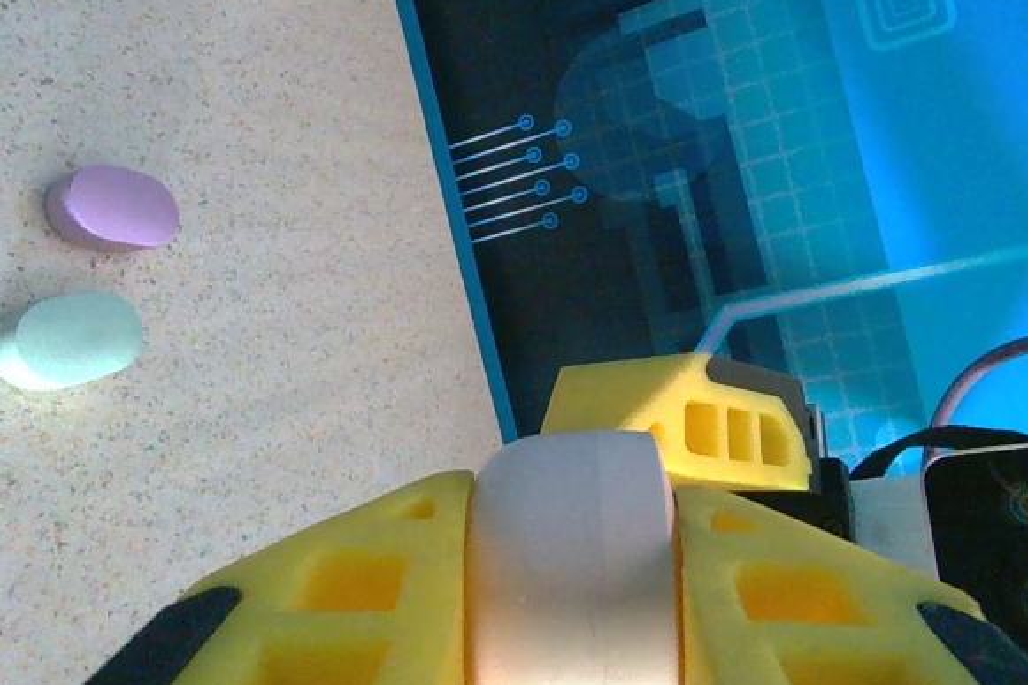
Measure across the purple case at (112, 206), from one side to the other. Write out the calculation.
True size ≈ 4.2 cm
Opposite edges: (112, 167), (112, 250)
Size in pixels = 250 - 167 = 83 px
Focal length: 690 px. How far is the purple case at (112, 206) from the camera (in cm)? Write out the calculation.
Distance from the camera = focal length * true size / size in pixels = 690 * 4.2 / 83 = 34.9 cm
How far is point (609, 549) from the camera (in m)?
0.073
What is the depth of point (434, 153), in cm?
75.6
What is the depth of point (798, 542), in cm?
7.5
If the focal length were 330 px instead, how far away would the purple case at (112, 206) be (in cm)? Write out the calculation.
Distance from the camera = focal length * true size / size in pixels = 330 * 4.2 / 83 = 16.7 cm
